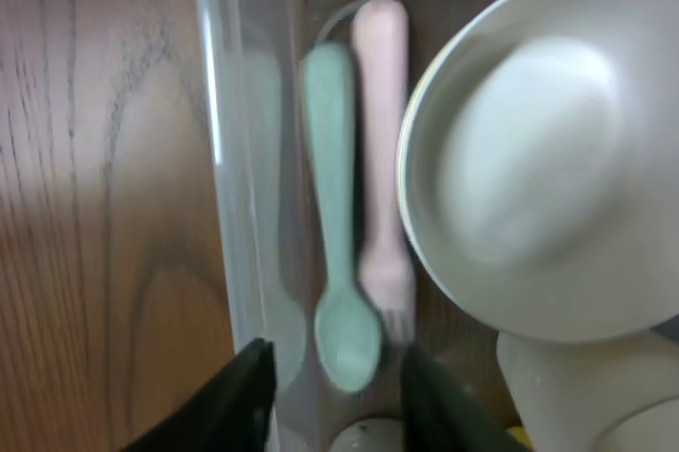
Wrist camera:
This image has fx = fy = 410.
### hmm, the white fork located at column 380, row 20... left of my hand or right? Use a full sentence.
Measured against the claw, the white fork located at column 380, row 20 lies right.

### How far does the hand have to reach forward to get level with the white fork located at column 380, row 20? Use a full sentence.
The approach-axis offset between the TCP and the white fork located at column 380, row 20 is 113 mm.

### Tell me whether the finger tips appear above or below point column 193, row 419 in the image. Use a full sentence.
In the image, the finger tips are above point column 193, row 419.

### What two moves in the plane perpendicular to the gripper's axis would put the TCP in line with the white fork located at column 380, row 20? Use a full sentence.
To line the gripper up with the white fork located at column 380, row 20 in its own frame, it should move 18 mm to the right and 78 mm up.

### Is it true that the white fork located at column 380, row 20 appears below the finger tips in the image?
No.

